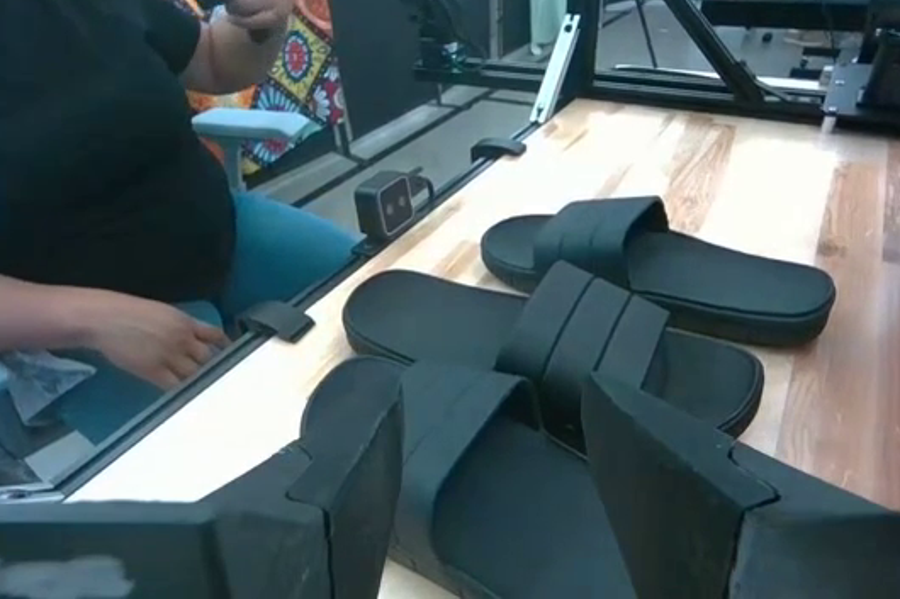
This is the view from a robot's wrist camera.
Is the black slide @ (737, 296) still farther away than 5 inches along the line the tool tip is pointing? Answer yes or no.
Yes
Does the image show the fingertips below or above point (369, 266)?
Below
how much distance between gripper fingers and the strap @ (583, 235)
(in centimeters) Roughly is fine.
About 29 centimeters
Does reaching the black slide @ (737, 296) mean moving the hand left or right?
Right
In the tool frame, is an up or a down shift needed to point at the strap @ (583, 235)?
Down
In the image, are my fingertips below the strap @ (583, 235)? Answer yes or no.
Yes
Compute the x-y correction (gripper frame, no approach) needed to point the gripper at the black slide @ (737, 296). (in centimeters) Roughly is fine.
Right: 18 centimeters, down: 7 centimeters
